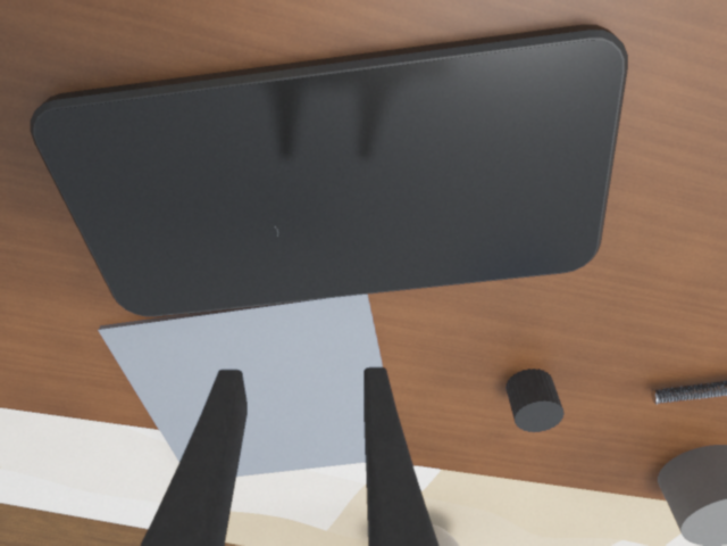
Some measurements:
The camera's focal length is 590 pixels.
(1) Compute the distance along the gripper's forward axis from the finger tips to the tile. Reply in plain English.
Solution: Approx. 3 inches.
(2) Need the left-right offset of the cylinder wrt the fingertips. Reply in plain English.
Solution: Best guess: 6 inches right.
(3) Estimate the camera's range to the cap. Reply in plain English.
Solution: I'd estimate 9 inches.
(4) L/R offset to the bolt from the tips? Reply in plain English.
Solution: 6 inches right to line up with the bolt.
